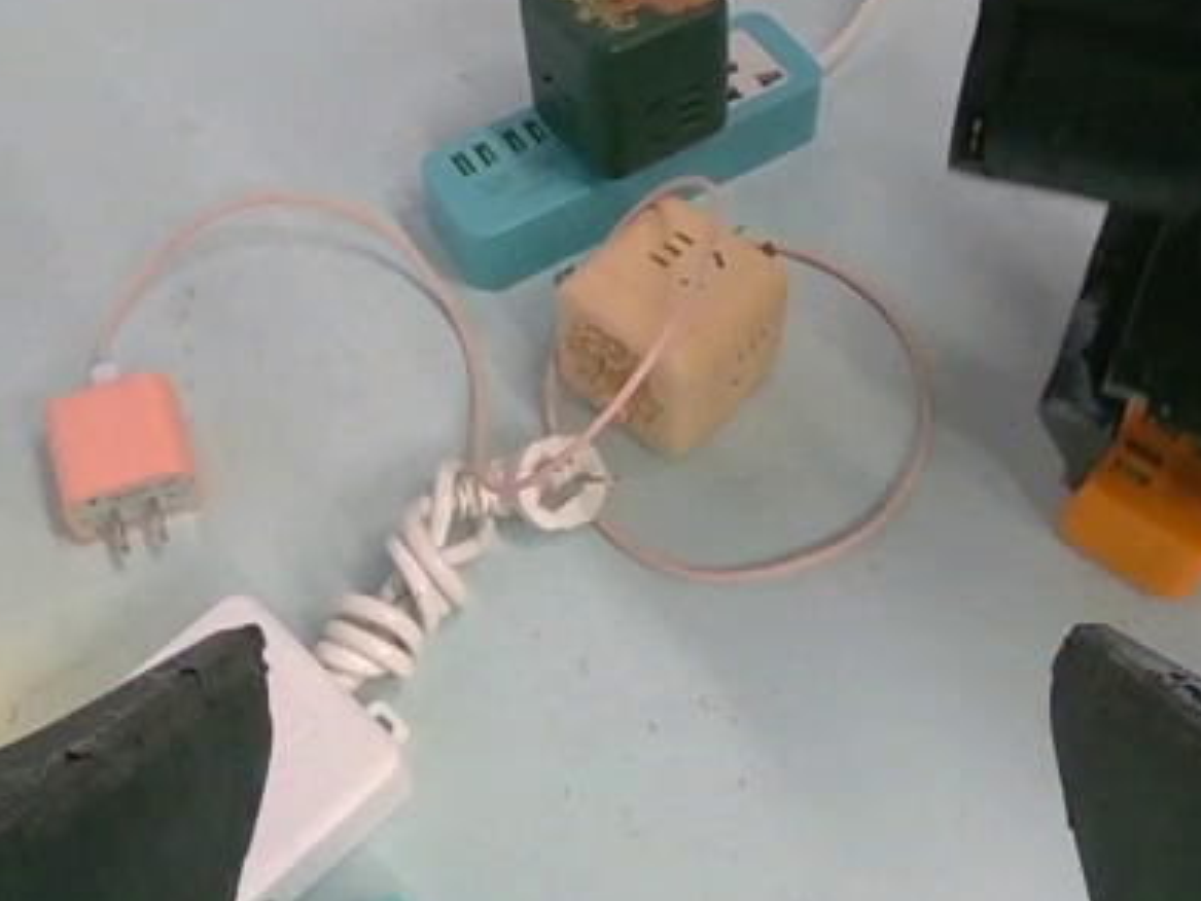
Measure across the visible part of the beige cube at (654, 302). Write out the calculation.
True span ≈ 7.3 cm
Edges: (598, 246), (749, 397)
Apparent span = √((749 - 598)² + (397 - 246)²) = 214 px
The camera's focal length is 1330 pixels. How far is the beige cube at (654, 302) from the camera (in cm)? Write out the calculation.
Depth = focal length · true span / apparent span = 1330 · 7.3 / 214 = 45.4 cm
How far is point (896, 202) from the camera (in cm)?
52.6
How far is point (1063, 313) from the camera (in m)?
0.50
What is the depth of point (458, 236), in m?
0.48
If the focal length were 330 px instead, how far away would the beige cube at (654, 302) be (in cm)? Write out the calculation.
Depth = focal length · true span / apparent span = 330 · 7.3 / 214 = 11.3 cm
